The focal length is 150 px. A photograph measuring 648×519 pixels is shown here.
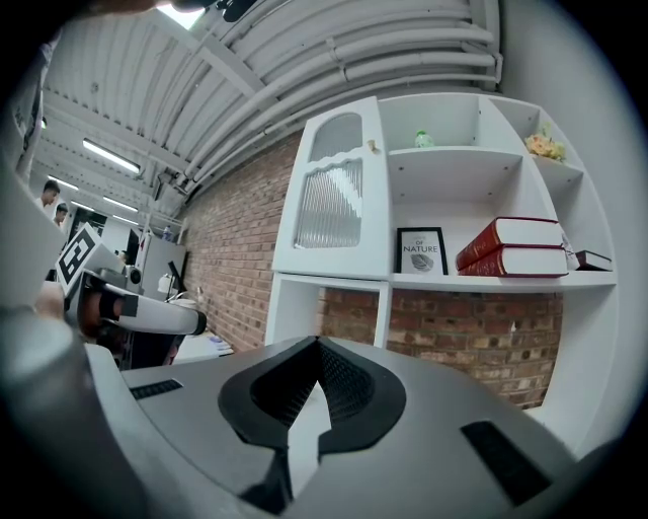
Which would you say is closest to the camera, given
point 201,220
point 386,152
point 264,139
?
point 386,152

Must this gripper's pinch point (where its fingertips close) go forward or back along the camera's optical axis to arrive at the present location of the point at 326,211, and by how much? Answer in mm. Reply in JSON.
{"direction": "forward", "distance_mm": 267}

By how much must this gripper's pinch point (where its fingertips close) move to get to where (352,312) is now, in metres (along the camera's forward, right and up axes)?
(0.479, 0.131, -0.154)

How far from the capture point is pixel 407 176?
0.389m

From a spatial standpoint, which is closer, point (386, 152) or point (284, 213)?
point (386, 152)

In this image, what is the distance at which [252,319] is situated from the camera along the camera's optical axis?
0.848 m

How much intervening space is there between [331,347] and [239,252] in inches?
45.25

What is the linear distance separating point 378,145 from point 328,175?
15.7 cm

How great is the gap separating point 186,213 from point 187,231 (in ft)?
2.547

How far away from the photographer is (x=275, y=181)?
1.039m

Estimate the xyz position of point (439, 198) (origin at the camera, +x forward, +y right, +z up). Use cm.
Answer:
(43.6, 41.4, 22.0)

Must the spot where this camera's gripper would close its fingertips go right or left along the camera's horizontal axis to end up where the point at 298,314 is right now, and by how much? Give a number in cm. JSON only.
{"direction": "left", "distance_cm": 7.0}

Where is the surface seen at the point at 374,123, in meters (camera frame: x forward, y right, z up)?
(0.352, 0.156, 0.412)

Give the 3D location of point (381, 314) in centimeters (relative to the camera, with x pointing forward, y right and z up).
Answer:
(27.1, 11.3, -10.3)

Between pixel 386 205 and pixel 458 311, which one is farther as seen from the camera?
pixel 458 311

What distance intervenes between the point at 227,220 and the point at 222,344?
105.7 centimetres

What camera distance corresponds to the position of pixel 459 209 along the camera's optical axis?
41.4 centimetres

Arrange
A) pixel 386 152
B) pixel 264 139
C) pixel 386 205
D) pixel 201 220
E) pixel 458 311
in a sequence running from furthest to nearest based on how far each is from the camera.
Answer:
pixel 201 220
pixel 264 139
pixel 458 311
pixel 386 152
pixel 386 205

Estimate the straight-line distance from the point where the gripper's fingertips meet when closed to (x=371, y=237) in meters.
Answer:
0.238

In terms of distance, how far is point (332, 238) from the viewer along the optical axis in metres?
0.346

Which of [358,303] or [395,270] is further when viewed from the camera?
[358,303]

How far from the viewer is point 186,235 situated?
197.0 cm

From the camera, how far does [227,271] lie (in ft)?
3.585

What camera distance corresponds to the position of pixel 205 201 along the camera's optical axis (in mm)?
1845

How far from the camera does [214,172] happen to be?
5.813 ft

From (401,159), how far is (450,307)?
0.494m

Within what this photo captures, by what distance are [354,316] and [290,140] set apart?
1457mm
